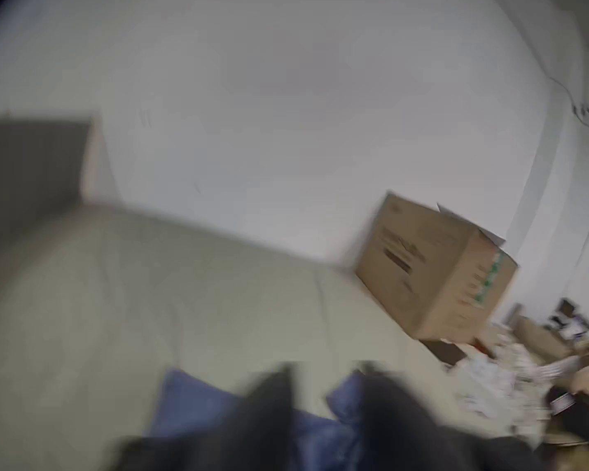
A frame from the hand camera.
How far off is the spot at <306, 94> from whoever took this picture? Use a full sentence. The z-distance from the camera to the spot at <306, 94> is 972 millimetres.
Tell me how far it is between the spot at <283, 174> and the spot at <219, 251>. Use a full sentence. A string stretched from the spot at <283, 174> to the spot at <219, 251> would measure 449 millimetres.
Distance between the spot at <228, 304> and the spot at <356, 216> please
Use a full sentence. From the spot at <228, 304> to the spot at <356, 216> it is 831 millimetres.
Compute the depth of the spot at <167, 113> in camera coordinates. Use a full sentence. The z-distance from the camera to the spot at <167, 113> is 876 millimetres.
